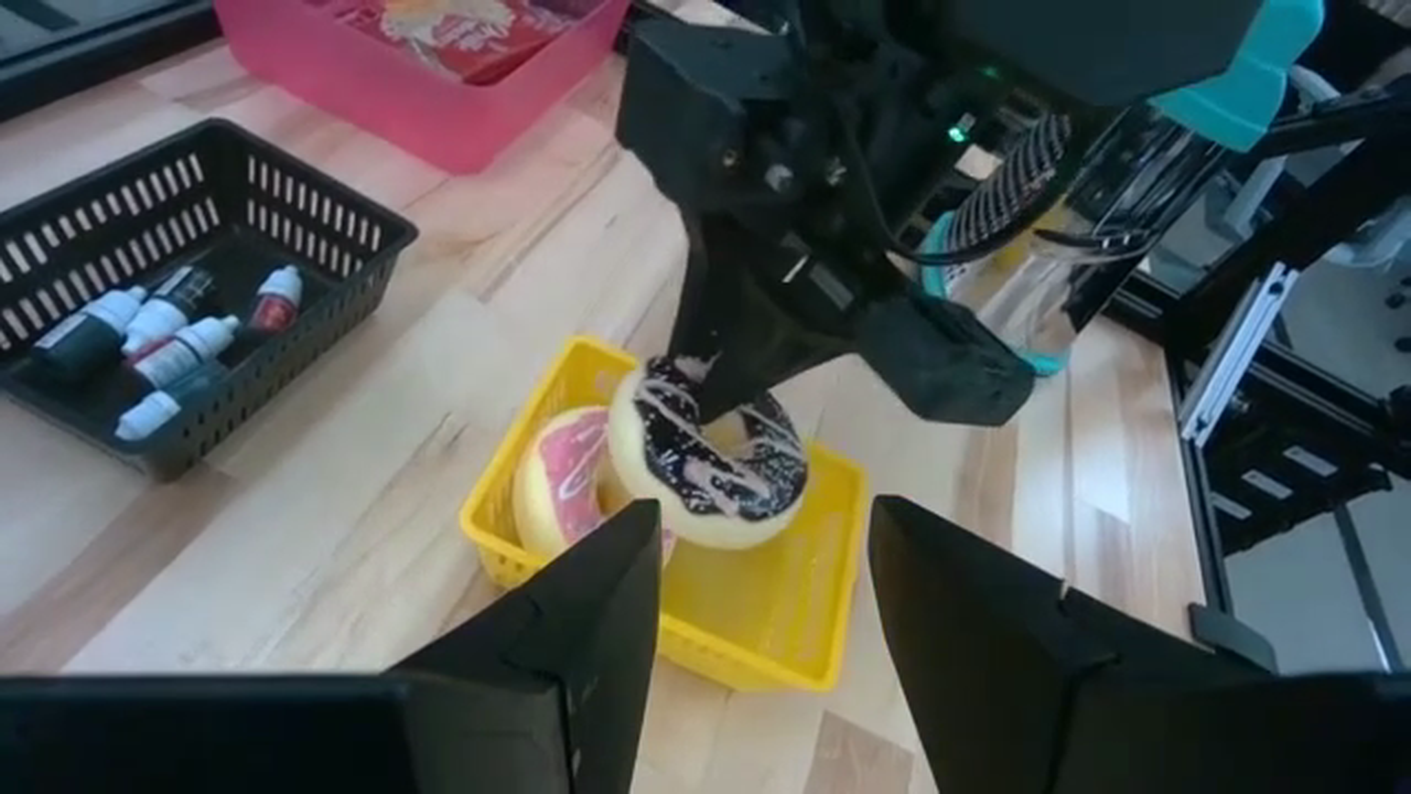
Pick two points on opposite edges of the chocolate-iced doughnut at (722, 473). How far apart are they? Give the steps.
Real size ≈ 7.7 cm
Edge pixels: (611, 410), (799, 503)
Apparent size = √((799 - 611)² + (503 - 410)²) = 210 px
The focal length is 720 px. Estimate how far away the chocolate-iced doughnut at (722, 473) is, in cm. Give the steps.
Distance = focal length × real size / apparent size = 720 × 7.7 / 210 = 26.4 cm
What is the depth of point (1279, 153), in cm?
50.4
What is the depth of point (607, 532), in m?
0.090
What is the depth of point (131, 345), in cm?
29.8
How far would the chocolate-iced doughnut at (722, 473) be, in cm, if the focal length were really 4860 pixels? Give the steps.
Distance = focal length × real size / apparent size = 4860 × 7.7 / 210 = 178.2 cm
